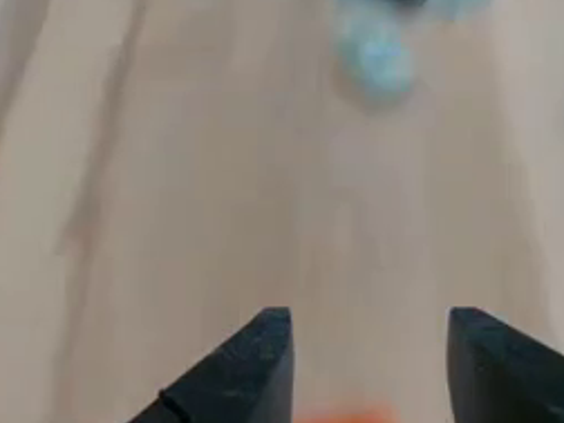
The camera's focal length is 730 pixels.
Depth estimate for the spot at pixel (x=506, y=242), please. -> I'd estimate 315 mm.
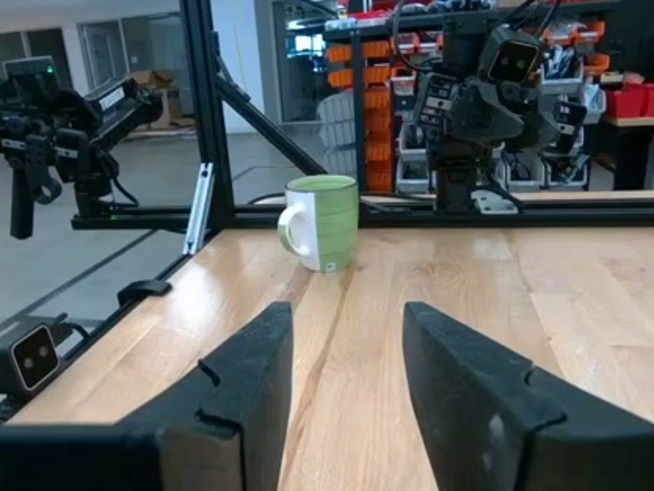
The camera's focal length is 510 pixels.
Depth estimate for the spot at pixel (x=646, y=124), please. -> I'd estimate 1993 mm.
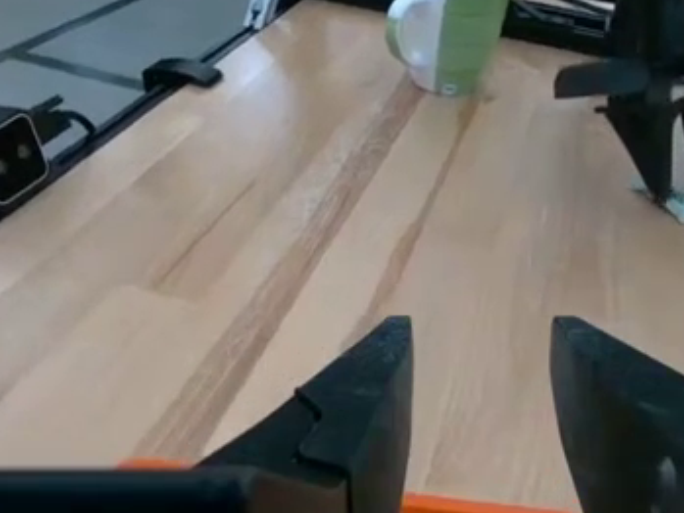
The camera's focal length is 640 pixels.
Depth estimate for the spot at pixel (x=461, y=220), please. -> I'd estimate 405 mm.
